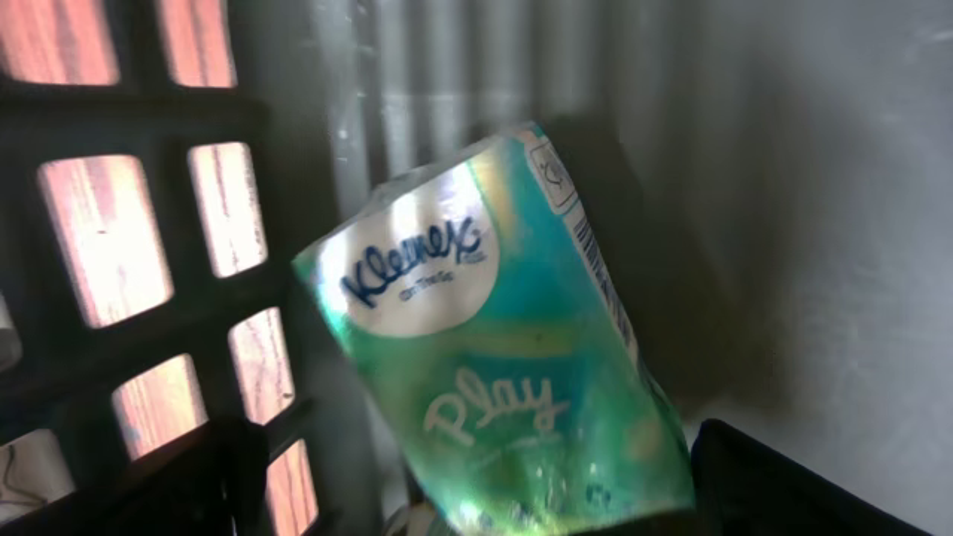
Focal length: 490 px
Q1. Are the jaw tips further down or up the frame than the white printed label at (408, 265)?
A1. down

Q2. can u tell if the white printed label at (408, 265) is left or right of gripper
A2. left

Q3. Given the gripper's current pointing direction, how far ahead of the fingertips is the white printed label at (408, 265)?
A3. 6 mm

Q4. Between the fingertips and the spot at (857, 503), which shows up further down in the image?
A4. the spot at (857, 503)

